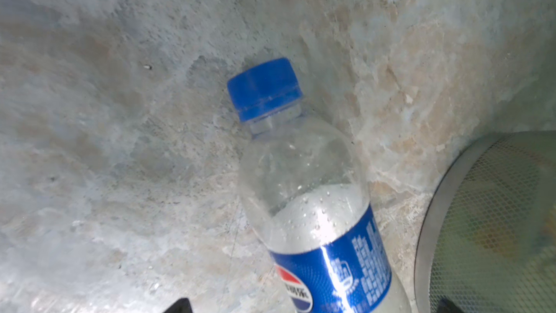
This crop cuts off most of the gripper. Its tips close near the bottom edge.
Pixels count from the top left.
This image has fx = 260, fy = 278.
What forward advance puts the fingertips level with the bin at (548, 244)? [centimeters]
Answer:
Approximately 5.4 cm.
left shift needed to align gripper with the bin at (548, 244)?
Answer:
No.
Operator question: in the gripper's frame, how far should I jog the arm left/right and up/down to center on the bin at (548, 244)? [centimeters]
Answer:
14.2 cm to the right and 2.2 cm down.
